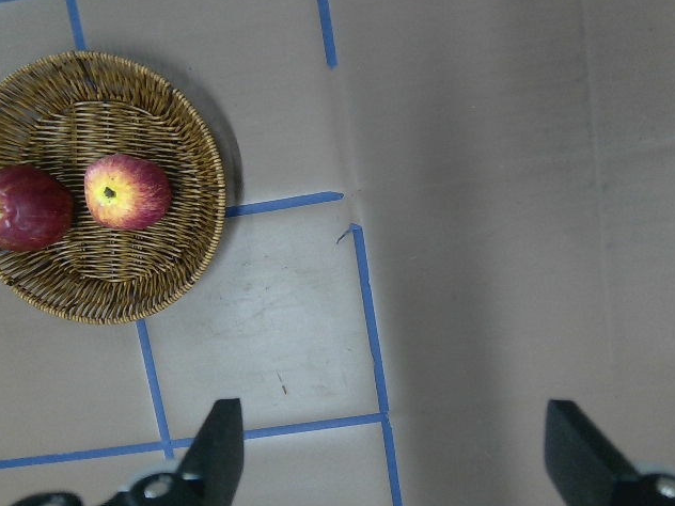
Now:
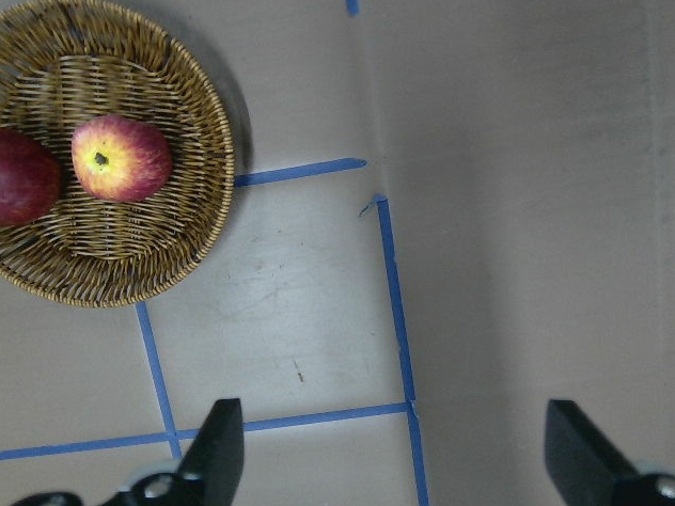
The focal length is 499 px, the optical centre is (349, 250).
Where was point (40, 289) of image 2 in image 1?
[51, 308]
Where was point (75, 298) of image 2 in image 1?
[82, 316]
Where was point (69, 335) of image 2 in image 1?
[75, 350]
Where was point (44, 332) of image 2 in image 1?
[52, 347]
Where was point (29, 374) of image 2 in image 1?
[37, 386]
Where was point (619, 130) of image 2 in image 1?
[566, 168]
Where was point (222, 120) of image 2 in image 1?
[216, 158]
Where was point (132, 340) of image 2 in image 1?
[132, 354]
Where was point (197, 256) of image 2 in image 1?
[191, 278]
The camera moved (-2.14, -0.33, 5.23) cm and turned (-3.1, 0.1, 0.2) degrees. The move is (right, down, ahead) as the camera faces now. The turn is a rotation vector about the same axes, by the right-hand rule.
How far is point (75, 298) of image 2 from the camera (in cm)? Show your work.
Same point in image 1: (82, 316)
Lens distortion: small
Without the rotation = (82, 316) rotated by (3.1, -0.1, -0.2) degrees = (83, 290)
Disparity in x = 83 − 75 = 8 px, too small to triangulate
Depth by eye ≈ 42.7 cm
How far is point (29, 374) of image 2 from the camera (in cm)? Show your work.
Same point in image 1: (37, 386)
Lens distortion: small
Without the rotation = (37, 386) rotated by (3.1, -0.1, -0.2) degrees = (40, 359)
Disparity in y = 359 − 374 = -15 px
Pixels from centre = 359 − 250 = 109 px
Depth = (focal length × move down − pixels from centre × move ahead) ÷ disparity = (499 × (-0.33) − 109 × 5.23) ÷ (-15) = (-164.67 − 570.07) ÷ (-15) = -734.74 ÷ (-15) = 49.0 cm
